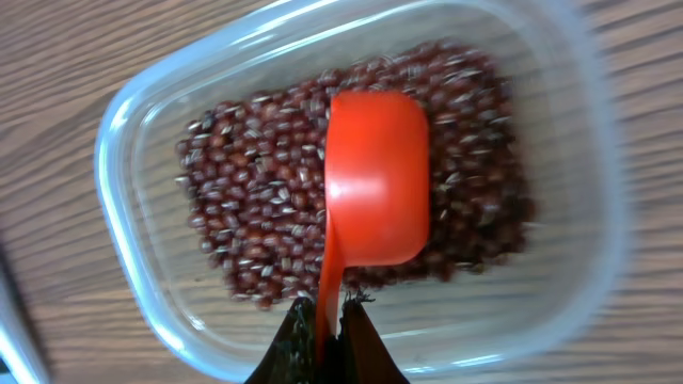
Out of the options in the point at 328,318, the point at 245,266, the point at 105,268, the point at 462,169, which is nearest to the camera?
the point at 328,318

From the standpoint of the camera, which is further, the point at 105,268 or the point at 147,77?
the point at 105,268

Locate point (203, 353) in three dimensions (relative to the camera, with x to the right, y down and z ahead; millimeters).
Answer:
(-86, 103, 218)

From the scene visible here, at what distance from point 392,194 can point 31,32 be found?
24.4 centimetres

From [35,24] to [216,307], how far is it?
198mm

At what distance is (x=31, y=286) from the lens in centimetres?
24.2

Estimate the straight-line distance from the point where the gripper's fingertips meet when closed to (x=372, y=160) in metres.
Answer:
0.04

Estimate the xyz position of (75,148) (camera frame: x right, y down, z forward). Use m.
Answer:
(-0.162, -0.026, 0.211)

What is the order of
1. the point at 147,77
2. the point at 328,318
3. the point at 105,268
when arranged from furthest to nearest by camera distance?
1. the point at 105,268
2. the point at 147,77
3. the point at 328,318

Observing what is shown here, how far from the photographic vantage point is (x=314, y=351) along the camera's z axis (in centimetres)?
6.6

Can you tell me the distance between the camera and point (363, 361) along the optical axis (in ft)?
0.20

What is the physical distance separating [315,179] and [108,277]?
0.578 ft

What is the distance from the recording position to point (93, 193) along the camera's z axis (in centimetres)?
21.4

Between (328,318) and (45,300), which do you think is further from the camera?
(45,300)

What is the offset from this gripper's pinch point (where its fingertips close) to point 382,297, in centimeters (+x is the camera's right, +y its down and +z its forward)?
(2.4, 2.2, 8.9)

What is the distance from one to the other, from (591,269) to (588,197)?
0.111 ft

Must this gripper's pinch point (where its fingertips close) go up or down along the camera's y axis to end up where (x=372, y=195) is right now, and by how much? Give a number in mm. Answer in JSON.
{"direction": "up", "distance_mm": 33}

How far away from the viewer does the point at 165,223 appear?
206mm

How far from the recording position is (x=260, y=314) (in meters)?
0.20

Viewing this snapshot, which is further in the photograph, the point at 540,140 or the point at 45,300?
the point at 45,300

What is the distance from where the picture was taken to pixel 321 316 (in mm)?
79

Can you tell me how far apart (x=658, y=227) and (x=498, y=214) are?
83 millimetres

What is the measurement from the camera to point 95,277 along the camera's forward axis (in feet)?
0.74

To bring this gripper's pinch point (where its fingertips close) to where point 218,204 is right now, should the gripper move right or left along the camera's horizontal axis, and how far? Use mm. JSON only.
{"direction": "left", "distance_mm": 52}

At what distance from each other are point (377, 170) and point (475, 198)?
57 millimetres

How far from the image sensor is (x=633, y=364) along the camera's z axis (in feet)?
0.53

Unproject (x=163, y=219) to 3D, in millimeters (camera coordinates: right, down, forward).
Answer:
(-104, 17, 206)
